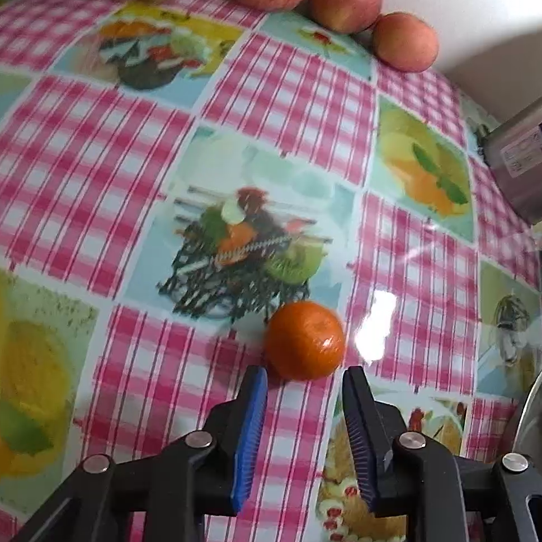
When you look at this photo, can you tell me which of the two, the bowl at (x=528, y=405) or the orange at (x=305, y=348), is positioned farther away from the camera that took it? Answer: bowl
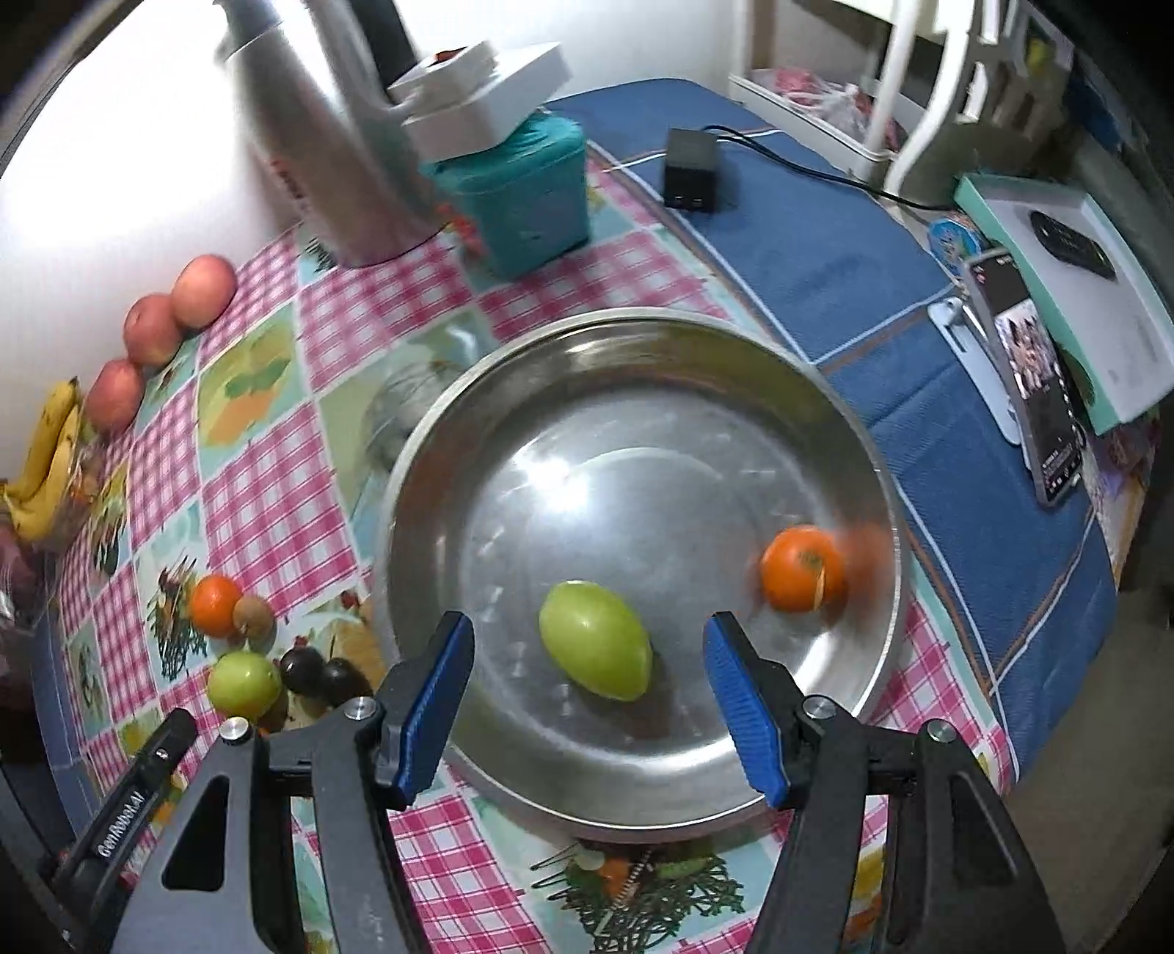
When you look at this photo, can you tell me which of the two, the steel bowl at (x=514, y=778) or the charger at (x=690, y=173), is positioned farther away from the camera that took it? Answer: charger
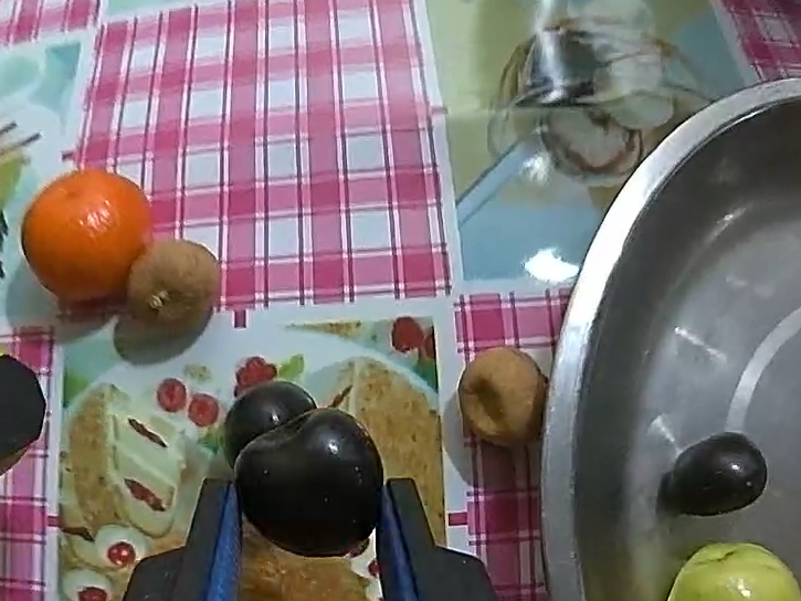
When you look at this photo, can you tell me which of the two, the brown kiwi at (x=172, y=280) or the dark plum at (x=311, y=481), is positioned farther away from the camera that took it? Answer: brown kiwi
